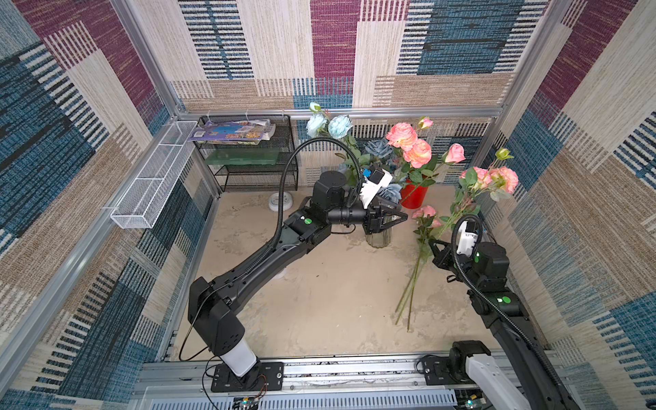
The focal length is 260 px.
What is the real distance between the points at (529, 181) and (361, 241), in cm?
61.0
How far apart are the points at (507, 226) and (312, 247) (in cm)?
83.2
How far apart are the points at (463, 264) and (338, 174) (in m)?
0.392
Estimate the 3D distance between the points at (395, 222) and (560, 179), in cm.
53.8
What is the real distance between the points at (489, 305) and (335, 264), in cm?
55.8
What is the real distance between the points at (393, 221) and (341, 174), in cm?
17.0
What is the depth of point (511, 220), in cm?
96.3
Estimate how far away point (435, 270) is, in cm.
68.2
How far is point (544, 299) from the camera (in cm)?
81.6
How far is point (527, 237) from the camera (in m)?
0.885
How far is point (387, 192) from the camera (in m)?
0.731
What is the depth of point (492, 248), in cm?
58.2
